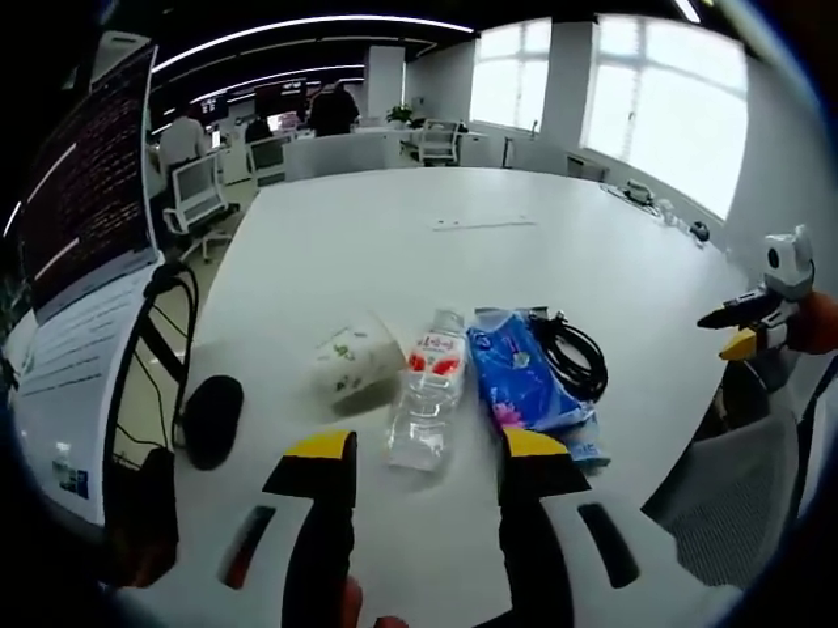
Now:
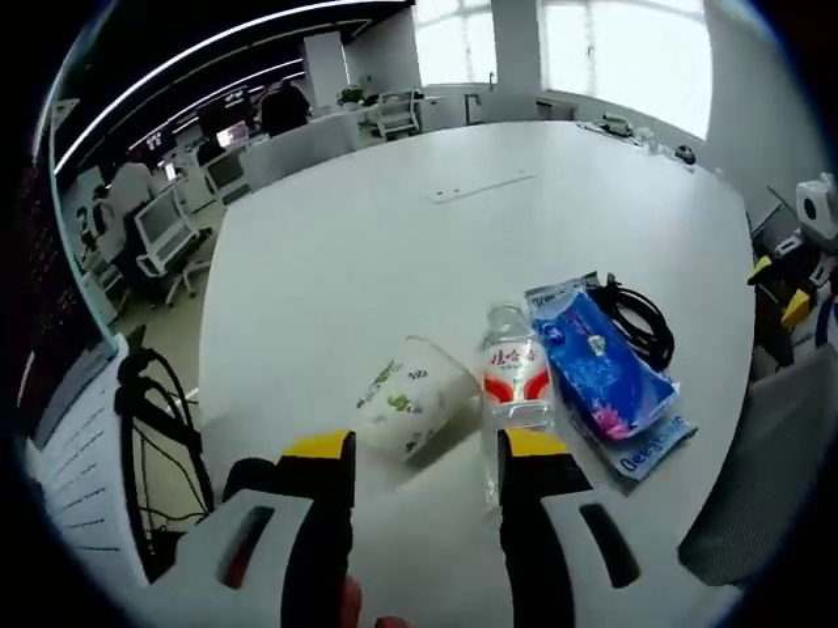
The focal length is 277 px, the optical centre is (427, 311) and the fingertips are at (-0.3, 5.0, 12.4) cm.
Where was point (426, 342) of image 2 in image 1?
[375, 316]
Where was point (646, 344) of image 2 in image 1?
[574, 375]
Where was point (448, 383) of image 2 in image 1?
[379, 347]
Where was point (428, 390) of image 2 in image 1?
[364, 347]
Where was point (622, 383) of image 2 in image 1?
[534, 395]
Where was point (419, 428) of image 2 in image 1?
[350, 373]
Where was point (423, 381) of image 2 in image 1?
[362, 340]
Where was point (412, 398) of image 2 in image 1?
[351, 349]
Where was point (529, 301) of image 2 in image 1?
[477, 316]
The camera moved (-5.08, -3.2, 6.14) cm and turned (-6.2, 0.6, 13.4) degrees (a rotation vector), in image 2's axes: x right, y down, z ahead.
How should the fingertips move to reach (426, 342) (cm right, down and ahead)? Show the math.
Match in image 1: (375, 316)
Lens distortion: small
Corrected for the turn = (375, 316) rotated by (6.2, -0.6, -13.4) degrees = (371, 299)
Shift in x = 371 - 426 = -55 px
Pixels from centre = 371 - 427 = -56 px
Depth = (focal length × move right - pixels from centre × move ahead) / shift = (277 × (-5.08) - (-56) × 6.14) / (-55) = (-1407.16 - (-343.84)) / (-55) = -1063.32 / (-55) = 19.3 cm
Right of the camera = (x - centre x) × depth / focal length = (426 - 427) × 19.3 / 277 = -0.1 cm
Down from the camera = (y - centre y) × depth / focal length = (342 - 311) × 19.3 / 277 = 2.2 cm
From the fingertips = (right, down, depth) - fingertips = (-0.1, 2.2, 19.3) - (-0.3, 5.0, 12.4) = (0.2, -2.8, 6.9) cm
Between the fingers? no
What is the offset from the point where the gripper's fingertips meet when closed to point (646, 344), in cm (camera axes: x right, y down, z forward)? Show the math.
Match in image 1: (574, 375)
Lens distortion: too large to triangulate
Depth ≈ 21.2 cm
Right of the camera ≈ 21.9 cm
Down from the camera ≈ 3.4 cm
From the fingertips = (right, down, depth) - fingertips = (21.9, 3.4, 21.2) - (-0.3, 5.0, 12.4) = (22.2, -1.6, 8.8) cm
Between the fingers? no
